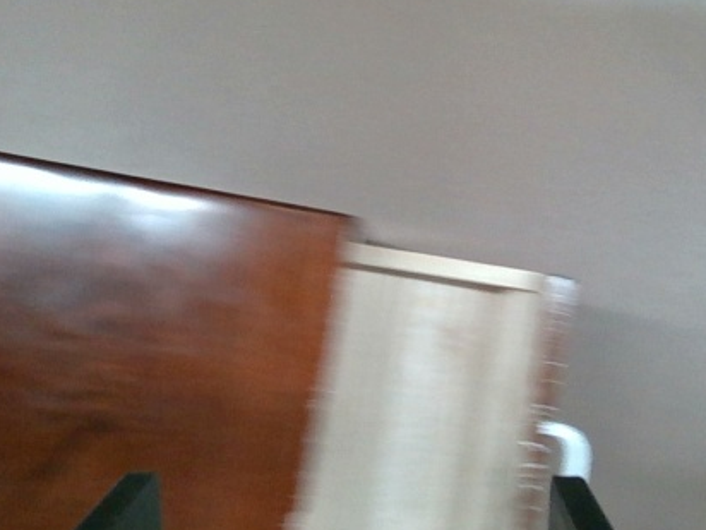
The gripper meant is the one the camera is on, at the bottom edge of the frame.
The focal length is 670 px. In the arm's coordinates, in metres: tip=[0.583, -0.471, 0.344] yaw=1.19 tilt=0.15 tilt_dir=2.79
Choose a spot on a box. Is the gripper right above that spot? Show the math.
Box: at (67, 391)
Going straight down, the gripper lands at: (386, 366)
Gap right in the picture: about -0.144 m
Gap up in the picture: about 0.011 m (as if seen from straight overhead; perspective puts the point's pixel below the landing spot)
Picture right, in the arm's axes = (cos(yaw), sin(yaw)) = (cos(1.19), sin(1.19)) = (0.372, 0.928)
Picture up, in the arm's axes = (-sin(yaw), cos(yaw)) = (-0.928, 0.372)
Move = gap right * picture right + gap up * picture up = -0.144 * (0.372, 0.928) + 0.011 * (-0.928, 0.372) = (-0.064, -0.130) m
Goal = tip + move = (0.583, -0.471) + (-0.064, -0.130) = (0.519, -0.601) m
Distance to move = sqrt((-0.064)^2 + (-0.130)^2) = 0.145 m
Lined up (within 0.02 m)? 0.145 >= 0.02, so no
